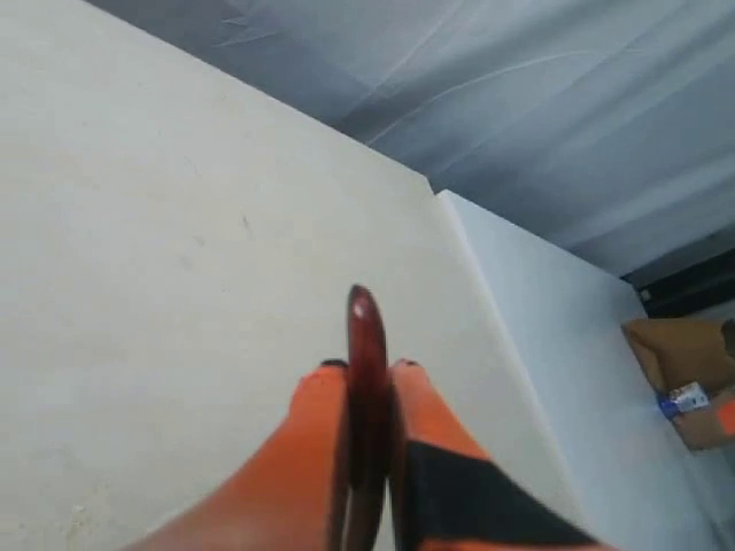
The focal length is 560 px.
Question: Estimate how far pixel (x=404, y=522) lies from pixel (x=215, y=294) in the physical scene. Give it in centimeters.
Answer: roughly 33.3 centimetres

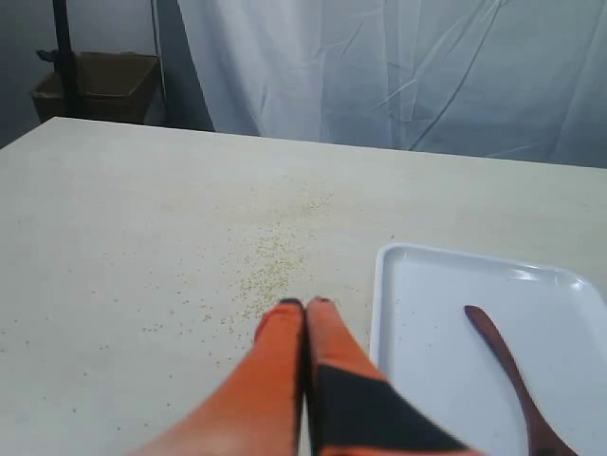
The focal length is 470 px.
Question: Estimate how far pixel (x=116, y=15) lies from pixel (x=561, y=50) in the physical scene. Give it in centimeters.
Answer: roughly 78.0 centimetres

